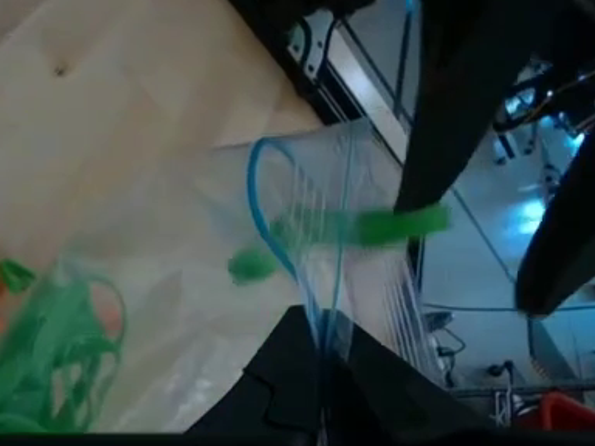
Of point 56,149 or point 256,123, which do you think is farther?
point 256,123

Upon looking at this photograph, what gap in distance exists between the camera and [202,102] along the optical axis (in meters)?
0.46

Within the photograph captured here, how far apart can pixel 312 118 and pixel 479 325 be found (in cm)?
279.7

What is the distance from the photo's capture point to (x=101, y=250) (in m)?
0.33

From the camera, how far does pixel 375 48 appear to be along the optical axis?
3058mm

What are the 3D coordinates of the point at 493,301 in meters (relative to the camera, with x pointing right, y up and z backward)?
(1.299, -0.524, -3.406)

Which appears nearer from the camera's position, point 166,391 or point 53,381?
point 53,381

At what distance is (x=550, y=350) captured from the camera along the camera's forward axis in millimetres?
4132

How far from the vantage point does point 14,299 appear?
0.28 metres

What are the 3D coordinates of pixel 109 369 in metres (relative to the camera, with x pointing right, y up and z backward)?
(-0.122, -0.095, -0.312)

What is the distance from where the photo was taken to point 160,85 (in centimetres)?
42.3

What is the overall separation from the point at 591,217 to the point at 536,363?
13.654 ft

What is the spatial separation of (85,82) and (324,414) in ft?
1.14

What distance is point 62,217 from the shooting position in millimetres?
317

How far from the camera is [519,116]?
457.2 centimetres

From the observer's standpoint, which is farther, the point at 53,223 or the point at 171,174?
the point at 171,174

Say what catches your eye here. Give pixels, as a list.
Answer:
- green band [397,226]

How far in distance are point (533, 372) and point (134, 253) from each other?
392.3 cm
